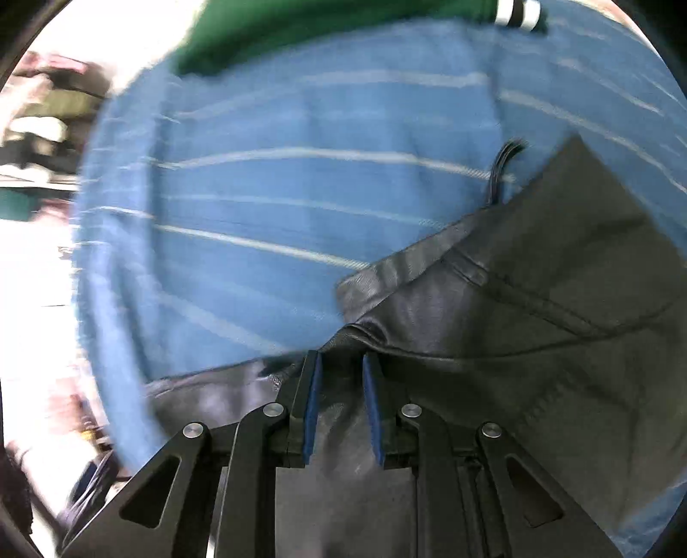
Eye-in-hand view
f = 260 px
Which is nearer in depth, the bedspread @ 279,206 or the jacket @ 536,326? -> the jacket
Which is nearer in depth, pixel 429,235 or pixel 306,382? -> pixel 306,382
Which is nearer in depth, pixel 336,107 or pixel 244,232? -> pixel 336,107
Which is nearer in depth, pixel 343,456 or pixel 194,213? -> pixel 343,456
